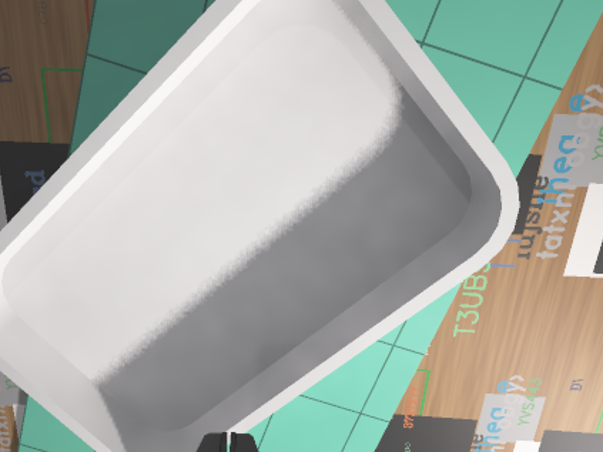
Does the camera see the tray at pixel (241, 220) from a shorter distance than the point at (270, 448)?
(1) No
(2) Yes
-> 2
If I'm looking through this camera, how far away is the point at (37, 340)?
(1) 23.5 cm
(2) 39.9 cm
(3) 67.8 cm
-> 1
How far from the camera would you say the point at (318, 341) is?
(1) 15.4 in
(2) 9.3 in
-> 2
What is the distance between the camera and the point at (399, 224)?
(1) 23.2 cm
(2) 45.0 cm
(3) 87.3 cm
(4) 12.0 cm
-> 1
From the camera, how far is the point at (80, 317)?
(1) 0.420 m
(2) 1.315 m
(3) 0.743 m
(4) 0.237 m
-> 4
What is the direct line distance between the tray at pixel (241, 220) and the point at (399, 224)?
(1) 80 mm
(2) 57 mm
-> 1
